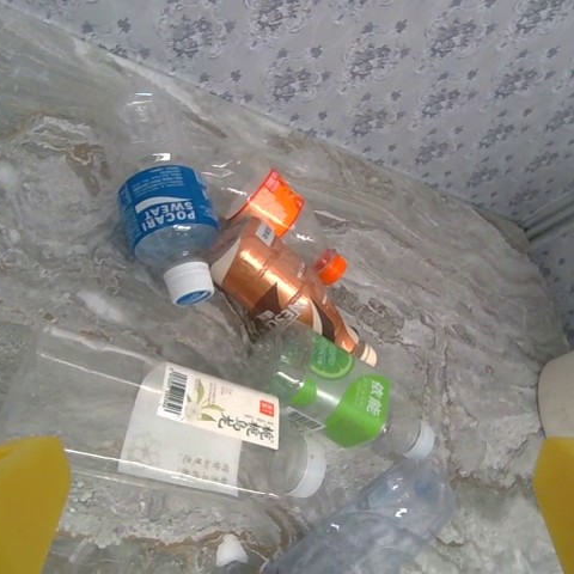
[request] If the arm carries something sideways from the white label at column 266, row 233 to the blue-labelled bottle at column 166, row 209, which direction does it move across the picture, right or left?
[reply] Left.
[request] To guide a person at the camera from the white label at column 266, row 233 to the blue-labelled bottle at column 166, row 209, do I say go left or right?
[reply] Left.
